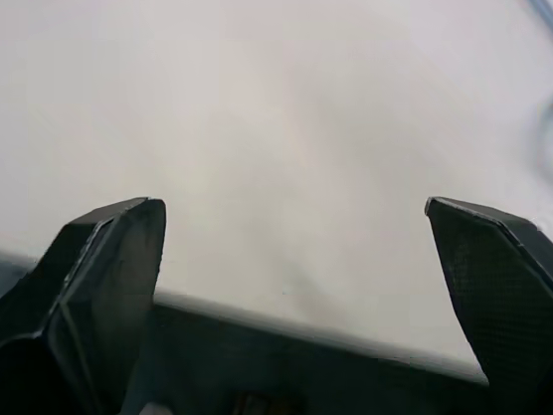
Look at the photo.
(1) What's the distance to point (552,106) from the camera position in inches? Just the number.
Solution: 7.6
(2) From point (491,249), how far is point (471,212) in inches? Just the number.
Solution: 0.4
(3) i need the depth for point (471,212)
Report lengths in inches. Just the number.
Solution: 3.1
